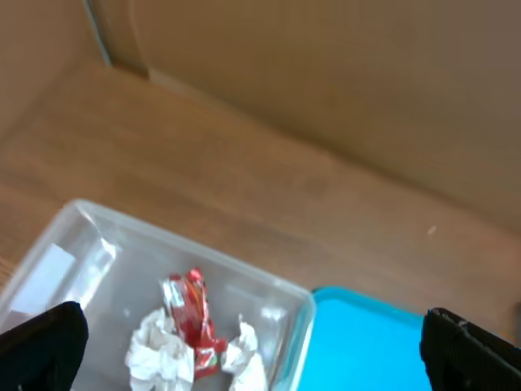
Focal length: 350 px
Camera view: the red wrapper at (185, 292) left or right of the gripper?
a: left
b: right
a

What is the projected distance from the fingertips to the red wrapper at (185, 292) along the approach direction?
a: 4.6 inches
b: 16.8 inches
c: 10.9 inches
d: 7.1 inches
c

